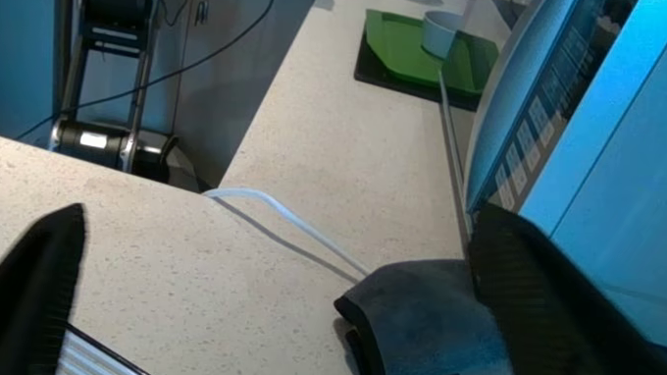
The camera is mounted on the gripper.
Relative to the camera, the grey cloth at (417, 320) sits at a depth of 442 mm.
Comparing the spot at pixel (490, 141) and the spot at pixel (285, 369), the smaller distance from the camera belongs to the spot at pixel (285, 369).
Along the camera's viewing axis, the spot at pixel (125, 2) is 1249 mm out.
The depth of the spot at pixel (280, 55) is 1592 mm.
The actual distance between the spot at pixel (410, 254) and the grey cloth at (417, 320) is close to 136 mm.
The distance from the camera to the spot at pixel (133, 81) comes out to 1365 mm.
